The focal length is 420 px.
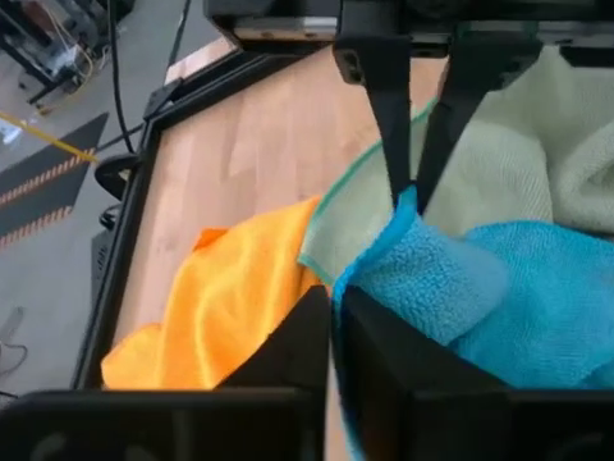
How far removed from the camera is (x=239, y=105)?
518 mm

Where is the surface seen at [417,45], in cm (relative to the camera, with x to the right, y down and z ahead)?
(4.6, -7.6, 17.2)

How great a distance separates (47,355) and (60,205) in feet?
3.740

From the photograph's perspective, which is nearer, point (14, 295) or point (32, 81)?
point (14, 295)

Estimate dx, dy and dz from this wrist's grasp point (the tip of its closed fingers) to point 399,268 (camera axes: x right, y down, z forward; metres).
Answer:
(0.019, -0.009, 0.011)

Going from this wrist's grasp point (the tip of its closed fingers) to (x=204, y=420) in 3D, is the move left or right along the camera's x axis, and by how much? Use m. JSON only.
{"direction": "left", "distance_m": 0.016}

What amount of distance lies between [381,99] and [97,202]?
2.564 meters

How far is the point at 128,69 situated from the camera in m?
3.434

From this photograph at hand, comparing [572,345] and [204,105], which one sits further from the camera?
[204,105]

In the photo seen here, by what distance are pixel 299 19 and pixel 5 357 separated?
245.4 centimetres

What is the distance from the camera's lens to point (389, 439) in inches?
2.76

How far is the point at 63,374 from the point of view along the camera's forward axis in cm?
171.6

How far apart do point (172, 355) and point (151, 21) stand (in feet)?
14.247

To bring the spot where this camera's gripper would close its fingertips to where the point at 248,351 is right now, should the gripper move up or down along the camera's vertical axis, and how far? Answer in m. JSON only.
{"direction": "down", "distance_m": 0.063}

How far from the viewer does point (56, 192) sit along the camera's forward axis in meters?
2.749

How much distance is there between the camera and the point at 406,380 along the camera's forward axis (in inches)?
2.42

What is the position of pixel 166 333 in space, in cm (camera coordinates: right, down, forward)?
(-10.5, 7.7, 30.5)

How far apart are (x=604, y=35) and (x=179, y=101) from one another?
0.513 m

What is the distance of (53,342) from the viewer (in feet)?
6.127

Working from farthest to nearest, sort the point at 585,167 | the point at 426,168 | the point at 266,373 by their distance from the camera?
the point at 585,167 → the point at 426,168 → the point at 266,373

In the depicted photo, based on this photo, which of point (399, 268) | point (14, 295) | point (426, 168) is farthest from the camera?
point (14, 295)

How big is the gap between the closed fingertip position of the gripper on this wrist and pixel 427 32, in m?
0.115

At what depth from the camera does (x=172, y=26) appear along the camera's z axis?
348.6cm

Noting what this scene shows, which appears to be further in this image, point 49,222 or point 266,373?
point 49,222

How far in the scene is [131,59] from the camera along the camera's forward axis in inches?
139.51

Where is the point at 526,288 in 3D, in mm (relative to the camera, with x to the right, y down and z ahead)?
(107, 28, 203)

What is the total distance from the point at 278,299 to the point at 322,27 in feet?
0.588
